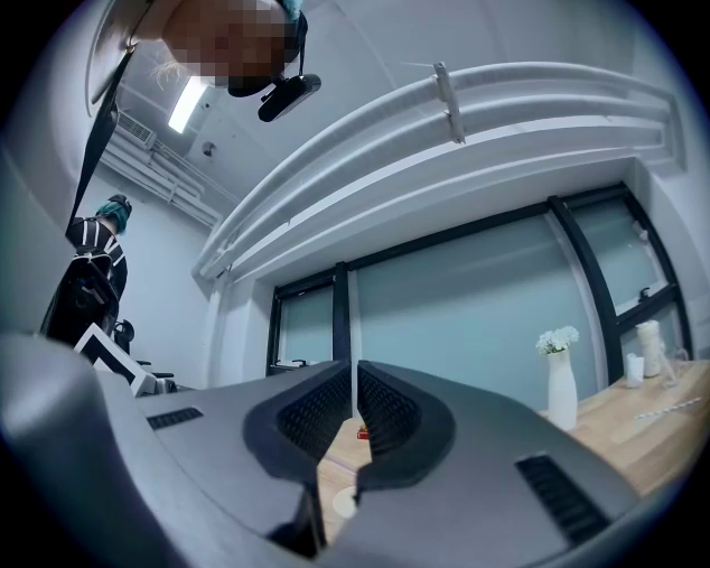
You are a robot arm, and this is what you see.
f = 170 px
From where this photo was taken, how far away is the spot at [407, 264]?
It's roughly 115.3 cm from the lens.
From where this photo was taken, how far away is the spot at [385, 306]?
It's roughly 113.8 cm from the lens.
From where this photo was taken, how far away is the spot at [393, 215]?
It's roughly 93.7 cm from the lens.
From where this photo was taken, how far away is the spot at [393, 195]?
It's roughly 98.5 cm from the lens.
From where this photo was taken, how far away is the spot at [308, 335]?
It's roughly 139.9 cm from the lens.
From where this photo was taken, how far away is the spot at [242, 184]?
It's roughly 197.4 cm from the lens.
